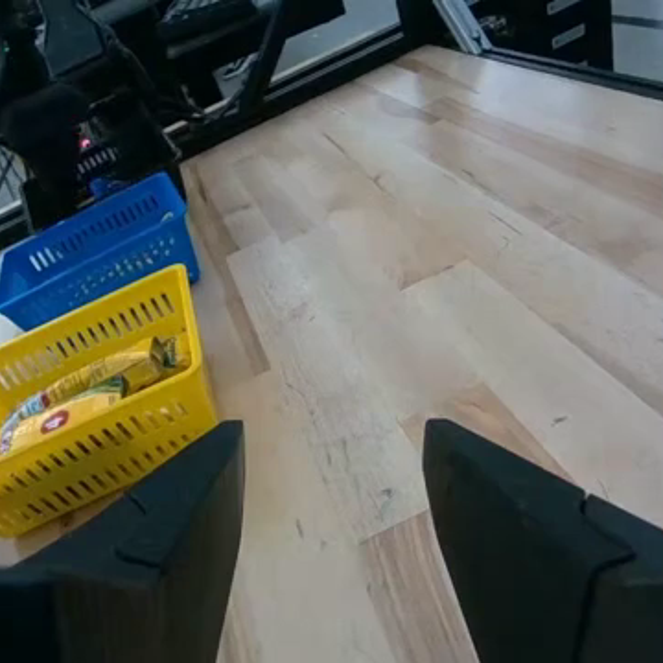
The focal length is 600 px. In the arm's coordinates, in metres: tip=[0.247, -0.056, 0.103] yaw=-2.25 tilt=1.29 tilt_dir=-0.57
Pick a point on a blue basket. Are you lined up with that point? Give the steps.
Blue basket: pixel (87, 264)
Spot straight below the gripper: below the image
Offset right in the image ≈ -0.181 m
Offset up in the image ≈ 0.283 m
Image right, in the arm's axes = (cos(yaw), sin(yaw)) = (cos(-2.25), sin(-2.25)) = (-0.628, -0.778)
Image up, in the arm's axes = (-sin(yaw), cos(yaw)) = (0.778, -0.628)
Move = offset right · image right + offset up · image up = -0.181 · (-0.628, -0.778) + 0.283 · (0.778, -0.628) = (0.334, -0.037) m
New position = tip + move = (0.247, -0.056) + (0.334, -0.037) = (0.581, -0.093) m
Distance to move = √(0.334² + (-0.037)²) = 0.336 m
Lined up (within 0.02 m)? 0.336 ≥ 0.02, so no
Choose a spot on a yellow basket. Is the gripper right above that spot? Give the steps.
Yellow basket: pixel (59, 472)
Spot straight below the gripper: below the image
Offset right in the image ≈ -0.161 m
Offset up in the image ≈ 0.114 m
Image right, in the arm's axes = (cos(yaw), sin(yaw)) = (cos(-2.25), sin(-2.25)) = (-0.628, -0.778)
Image up, in the arm's axes = (-sin(yaw), cos(yaw)) = (0.778, -0.628)
Move = offset right · image right + offset up · image up = -0.161 · (-0.628, -0.778) + 0.114 · (0.778, -0.628) = (0.190, 0.054) m
New position = tip + move = (0.247, -0.056) + (0.190, 0.054) = (0.437, -0.002) m
Distance to move = √(0.190² + 0.054²) = 0.198 m
Lined up (within 0.02 m)? 0.198 ≥ 0.02, so no
